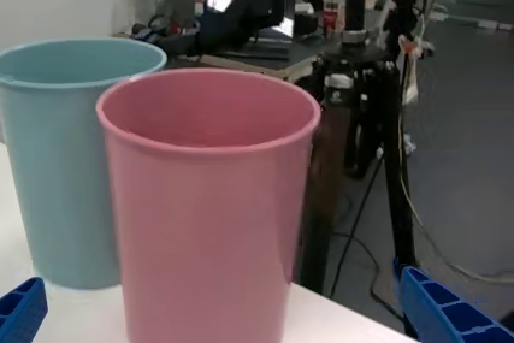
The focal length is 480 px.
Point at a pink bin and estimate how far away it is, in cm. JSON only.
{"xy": [207, 195], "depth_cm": 29.8}
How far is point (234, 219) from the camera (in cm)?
30.9
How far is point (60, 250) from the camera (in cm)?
46.0
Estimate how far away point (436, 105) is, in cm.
347.7
